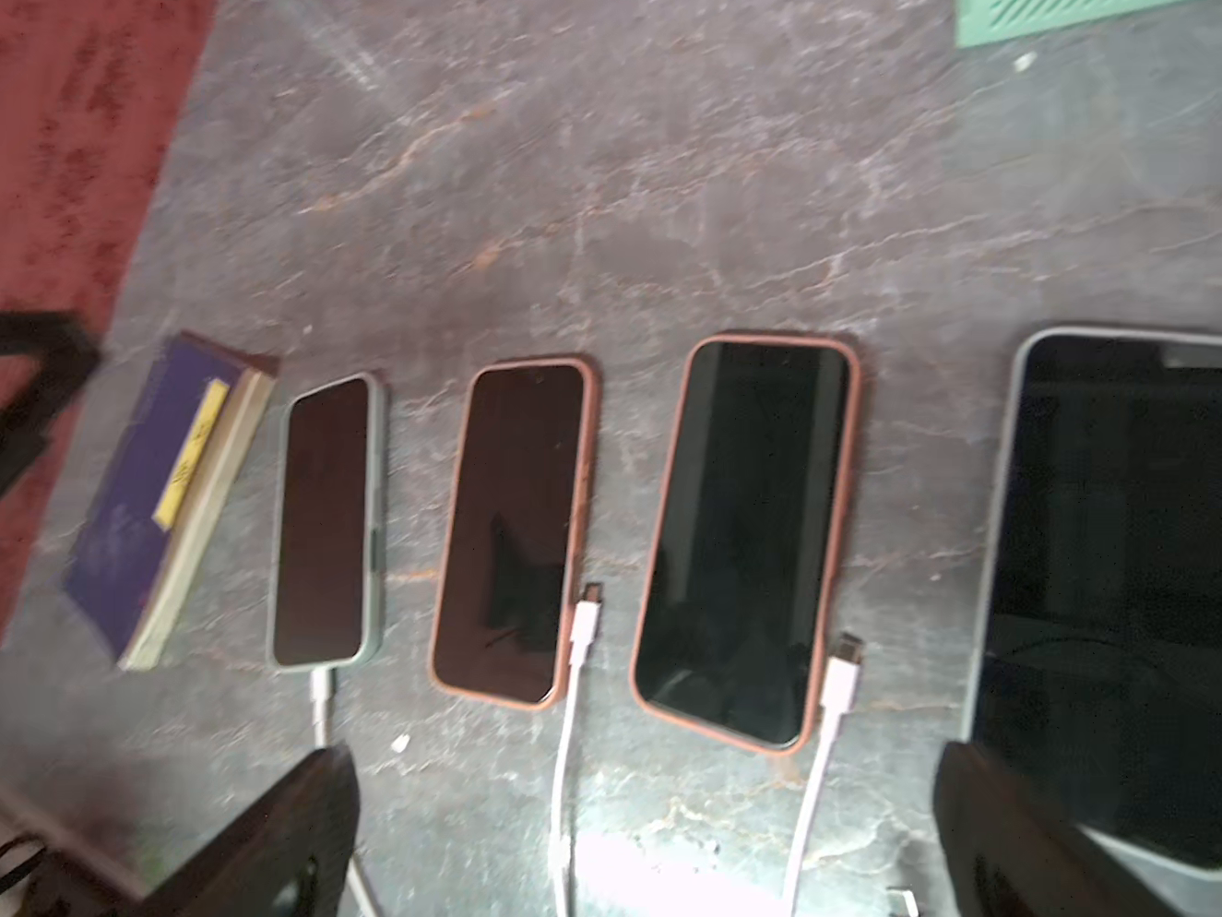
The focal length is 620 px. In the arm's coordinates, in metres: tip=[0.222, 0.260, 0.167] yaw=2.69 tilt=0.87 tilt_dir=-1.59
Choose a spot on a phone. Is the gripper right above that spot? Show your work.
Phone: pixel (1136, 566)
Where the gripper would land: (829, 702)
Error right in the picture ≈ 0.099 m
Error up in the picture ≈ 0.041 m
Picture right, in the arm's axes = (cos(yaw), sin(yaw)) = (cos(2.69), sin(2.69)) = (-0.900, 0.436)
Picture up, in the arm's axes = (-sin(yaw), cos(yaw)) = (-0.436, -0.900)
Move = error right · picture right + error up · picture up = 0.099 · (-0.900, 0.436) + 0.041 · (-0.436, -0.900) = (-0.107, 0.006) m
New position = tip + move = (0.222, 0.260) + (-0.107, 0.006) = (0.115, 0.266) m
Length of the move = √((-0.107)² + 0.006²) = 0.107 m
Lined up (within 0.02 m)? 0.107 ≥ 0.02, so no
